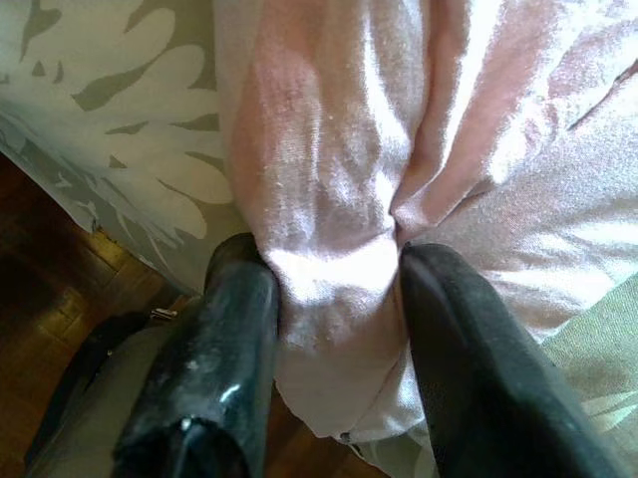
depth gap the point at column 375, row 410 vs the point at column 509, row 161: 1.1 inches
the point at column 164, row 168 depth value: 4.1 inches
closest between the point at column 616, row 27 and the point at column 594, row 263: the point at column 616, row 27
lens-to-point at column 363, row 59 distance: 2.4 inches
